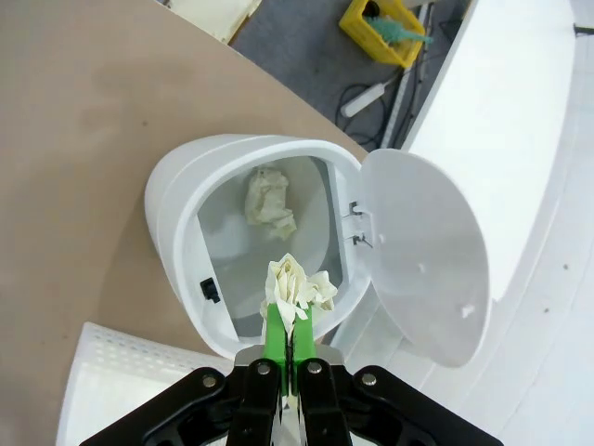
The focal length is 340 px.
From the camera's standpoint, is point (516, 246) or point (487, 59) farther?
point (516, 246)

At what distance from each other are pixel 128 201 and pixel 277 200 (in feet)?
0.42

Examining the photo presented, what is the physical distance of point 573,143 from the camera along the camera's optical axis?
43.16 inches

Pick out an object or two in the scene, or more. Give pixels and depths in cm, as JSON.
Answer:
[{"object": "white bin", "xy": [167, 214], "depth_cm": 17.1}]

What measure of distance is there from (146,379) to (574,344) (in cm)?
128.4

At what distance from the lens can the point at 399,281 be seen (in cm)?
18.9

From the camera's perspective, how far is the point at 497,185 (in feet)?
1.94

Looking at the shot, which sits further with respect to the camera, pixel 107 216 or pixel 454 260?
pixel 107 216

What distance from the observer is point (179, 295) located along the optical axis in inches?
6.56

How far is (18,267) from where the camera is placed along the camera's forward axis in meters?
0.21

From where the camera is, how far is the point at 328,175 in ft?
0.75

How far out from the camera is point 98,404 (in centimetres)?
27.9

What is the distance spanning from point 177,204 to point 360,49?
1498 millimetres

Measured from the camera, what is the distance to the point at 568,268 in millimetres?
970

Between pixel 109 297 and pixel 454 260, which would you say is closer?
pixel 454 260

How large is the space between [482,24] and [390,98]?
113.1 cm

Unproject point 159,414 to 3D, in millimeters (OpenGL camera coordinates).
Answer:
(-37, -48, -75)

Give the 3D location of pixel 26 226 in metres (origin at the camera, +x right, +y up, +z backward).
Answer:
(-0.225, 0.005, -0.213)
